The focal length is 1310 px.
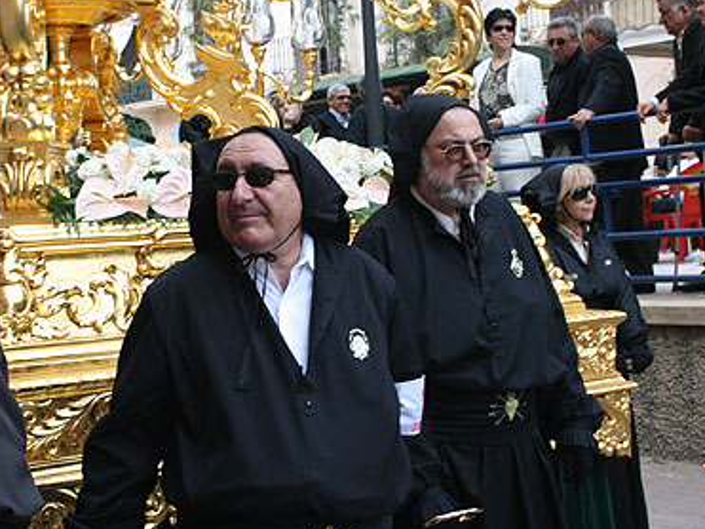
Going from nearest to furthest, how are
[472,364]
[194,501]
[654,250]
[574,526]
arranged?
[194,501], [472,364], [574,526], [654,250]

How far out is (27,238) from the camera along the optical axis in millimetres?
4258

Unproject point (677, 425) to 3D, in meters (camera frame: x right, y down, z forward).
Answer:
(2.03, 1.00, 8.38)

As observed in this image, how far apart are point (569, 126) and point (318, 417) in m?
6.38

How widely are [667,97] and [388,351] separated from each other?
5296 millimetres

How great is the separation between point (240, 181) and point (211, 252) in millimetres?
234

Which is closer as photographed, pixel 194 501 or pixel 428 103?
pixel 194 501

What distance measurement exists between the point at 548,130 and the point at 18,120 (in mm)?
5558

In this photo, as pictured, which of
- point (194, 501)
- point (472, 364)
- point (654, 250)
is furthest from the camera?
point (654, 250)

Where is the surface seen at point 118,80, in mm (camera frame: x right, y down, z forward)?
(-1122, -880, 6231)

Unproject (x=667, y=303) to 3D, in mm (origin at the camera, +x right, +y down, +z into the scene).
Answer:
(1974, 242, 8338)

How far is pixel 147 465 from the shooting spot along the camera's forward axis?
136 inches

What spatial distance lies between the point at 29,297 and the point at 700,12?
5740mm

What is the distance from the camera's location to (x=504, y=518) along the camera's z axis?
14.8ft

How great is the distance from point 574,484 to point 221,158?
94.2 inches

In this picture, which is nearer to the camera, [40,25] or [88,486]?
[88,486]

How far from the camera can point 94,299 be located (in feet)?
14.2

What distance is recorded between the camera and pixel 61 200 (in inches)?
181

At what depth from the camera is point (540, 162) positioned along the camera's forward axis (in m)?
9.17

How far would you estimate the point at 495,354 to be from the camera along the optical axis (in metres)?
4.45

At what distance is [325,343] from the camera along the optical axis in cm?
343

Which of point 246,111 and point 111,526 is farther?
point 246,111

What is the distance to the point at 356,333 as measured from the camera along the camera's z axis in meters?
3.50
